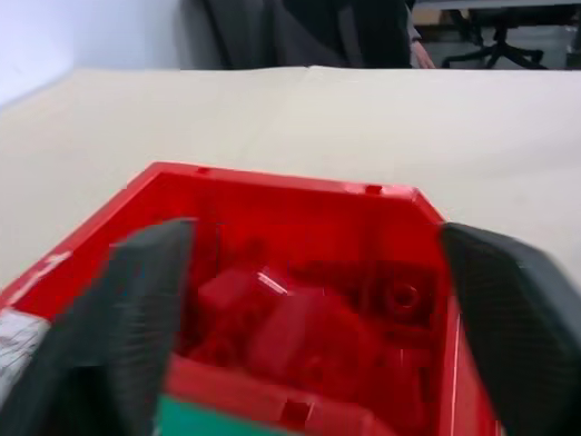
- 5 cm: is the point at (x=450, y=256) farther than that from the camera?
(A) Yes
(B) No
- A
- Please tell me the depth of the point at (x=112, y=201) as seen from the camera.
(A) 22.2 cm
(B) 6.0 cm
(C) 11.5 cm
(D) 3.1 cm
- A
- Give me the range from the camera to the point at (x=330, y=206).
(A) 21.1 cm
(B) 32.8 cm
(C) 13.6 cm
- A
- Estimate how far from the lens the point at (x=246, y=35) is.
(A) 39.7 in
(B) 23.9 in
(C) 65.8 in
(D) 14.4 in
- A
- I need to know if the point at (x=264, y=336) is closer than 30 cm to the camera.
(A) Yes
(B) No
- A
